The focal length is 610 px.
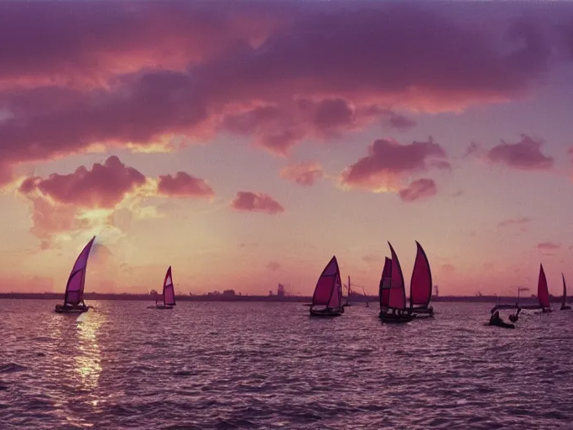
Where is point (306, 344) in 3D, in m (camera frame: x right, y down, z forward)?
(1.94, 12.30, 57.54)

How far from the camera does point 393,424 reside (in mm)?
23194

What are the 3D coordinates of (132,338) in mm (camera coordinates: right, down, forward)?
(-16687, 13419, 67789)

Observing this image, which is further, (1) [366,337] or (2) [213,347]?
(1) [366,337]

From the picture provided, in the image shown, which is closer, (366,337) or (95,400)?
(95,400)

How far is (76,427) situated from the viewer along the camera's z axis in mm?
23352

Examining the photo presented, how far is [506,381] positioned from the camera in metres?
33.9

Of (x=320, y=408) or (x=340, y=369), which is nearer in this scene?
(x=320, y=408)

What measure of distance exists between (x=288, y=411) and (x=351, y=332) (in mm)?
49972

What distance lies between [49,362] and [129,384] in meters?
13.3

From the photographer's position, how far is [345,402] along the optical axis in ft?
90.4

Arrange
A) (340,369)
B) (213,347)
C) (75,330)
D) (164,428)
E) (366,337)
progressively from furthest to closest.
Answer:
1. (75,330)
2. (366,337)
3. (213,347)
4. (340,369)
5. (164,428)

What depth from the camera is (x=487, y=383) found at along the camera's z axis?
33.4 m

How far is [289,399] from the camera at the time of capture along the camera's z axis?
93.9 feet

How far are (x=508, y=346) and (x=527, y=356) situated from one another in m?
8.87

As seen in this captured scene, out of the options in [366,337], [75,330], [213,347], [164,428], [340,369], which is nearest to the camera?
[164,428]

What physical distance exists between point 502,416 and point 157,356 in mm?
29349

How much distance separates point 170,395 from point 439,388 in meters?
13.7

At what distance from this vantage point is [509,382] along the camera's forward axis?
3360 centimetres

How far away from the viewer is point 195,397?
29373mm

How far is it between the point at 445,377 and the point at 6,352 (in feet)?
118

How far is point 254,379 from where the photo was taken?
115 feet

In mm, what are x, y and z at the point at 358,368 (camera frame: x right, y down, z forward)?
(4738, 10050, 39515)
